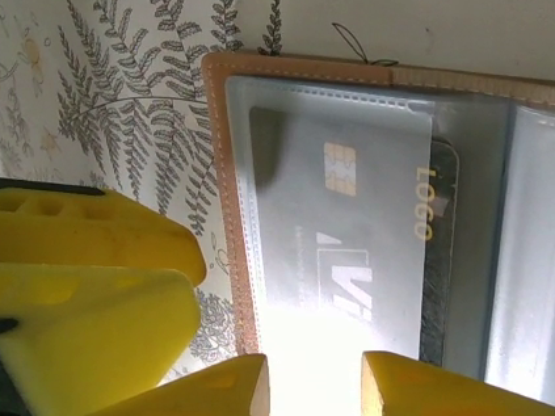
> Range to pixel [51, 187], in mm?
Approx. 151 millimeters
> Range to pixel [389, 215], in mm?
Approx. 104 millimeters
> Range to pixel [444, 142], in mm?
Approx. 89 millimeters
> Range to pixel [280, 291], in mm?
Approx. 144 millimeters
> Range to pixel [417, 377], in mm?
Approx. 78 millimeters
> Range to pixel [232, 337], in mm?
Approx. 195 millimeters
